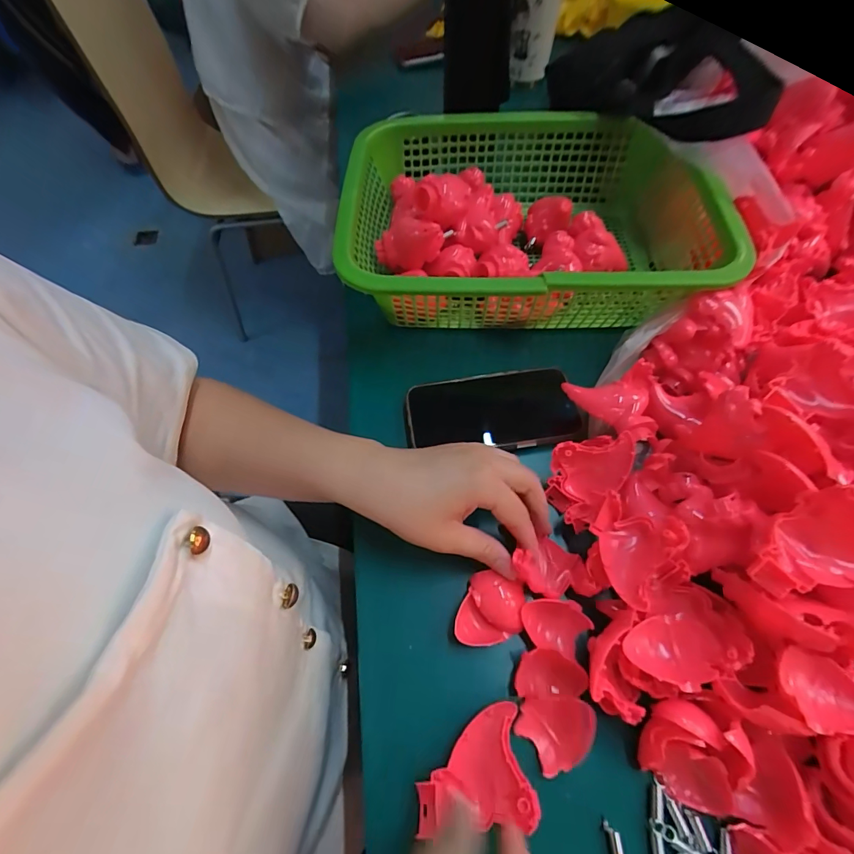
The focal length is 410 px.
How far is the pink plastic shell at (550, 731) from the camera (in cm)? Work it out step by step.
Edges: (553, 694), (553, 778)
Physical span ≈ 5.0 cm
Span in the image = 778 − 694 = 84 px
Distance = focal length × physical span / span in the image = 410 × 5.0 / 84 = 24.4 cm
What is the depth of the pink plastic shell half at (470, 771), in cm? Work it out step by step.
Edges: (489, 704), (489, 827)
Physical span ≈ 6.9 cm
Span in the image = 827 − 704 = 123 px
Distance = focal length × physical span / span in the image = 410 × 6.9 / 123 = 23.0 cm
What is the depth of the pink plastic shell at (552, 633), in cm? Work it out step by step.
Edges: (523, 625), (593, 625)
Physical span ≈ 4.7 cm
Span in the image = 593 − 523 = 70 px
Distance = focal length × physical span / span in the image = 410 × 4.7 / 70 = 27.5 cm
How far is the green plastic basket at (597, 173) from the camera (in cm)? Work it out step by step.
Edges: (333, 234), (751, 237)
Physical span ≈ 42.1 cm
Span in the image = √((751 − 333)² + (237 − 234)²) = 418 px
Distance = focal length × physical span / span in the image = 410 × 42.1 / 418 = 41.3 cm
